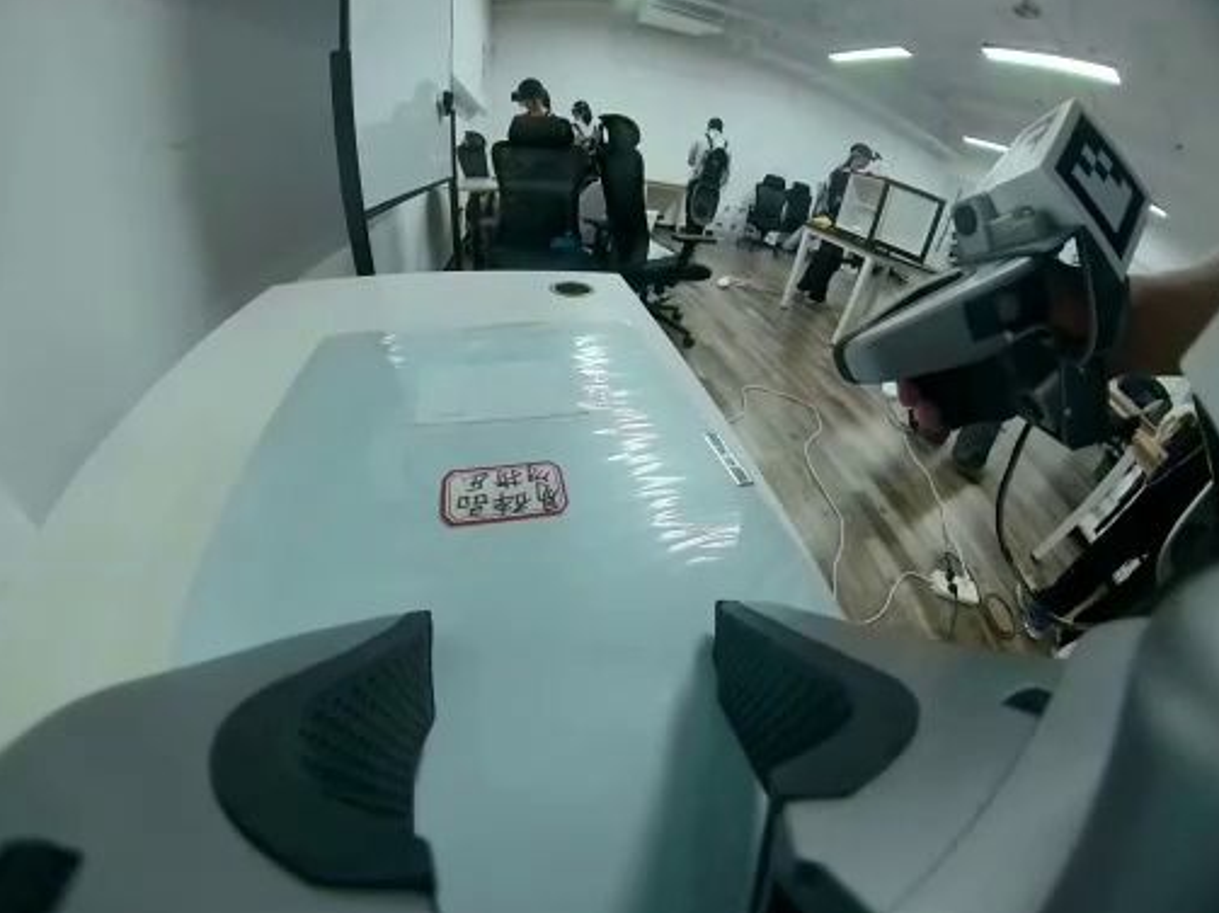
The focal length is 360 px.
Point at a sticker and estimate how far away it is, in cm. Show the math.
Position in the image: (507, 495)
Edges: (440, 501), (565, 485)
Size in pixels = √((565 - 440)² + (501 - 485)²) = 126 px
Physical size ≈ 7.5 cm
Depth = focal length · physical size / size in pixels = 360 · 7.5 / 126 = 21.4 cm
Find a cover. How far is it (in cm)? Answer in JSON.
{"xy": [522, 408], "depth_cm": 28.0}
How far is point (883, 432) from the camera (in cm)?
151.6
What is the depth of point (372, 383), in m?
0.295
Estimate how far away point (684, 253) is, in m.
1.638
